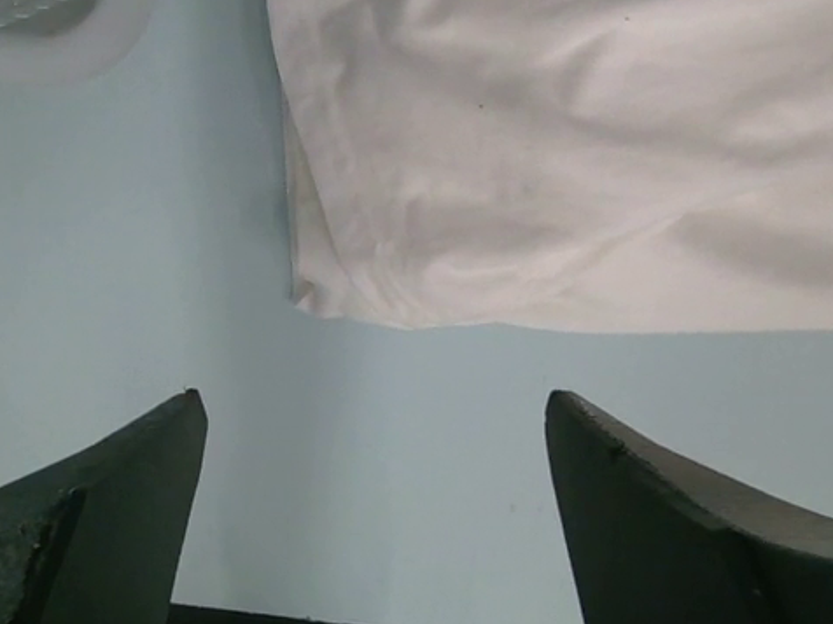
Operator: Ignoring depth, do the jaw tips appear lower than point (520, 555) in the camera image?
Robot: No.
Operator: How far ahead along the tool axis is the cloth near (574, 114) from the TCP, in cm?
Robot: The cloth near (574, 114): 15.0 centimeters.
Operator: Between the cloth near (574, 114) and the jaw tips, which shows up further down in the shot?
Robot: In the shot, the jaw tips appear further down.
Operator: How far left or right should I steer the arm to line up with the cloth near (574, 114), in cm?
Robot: For the cloth near (574, 114): 7.8 centimeters right.
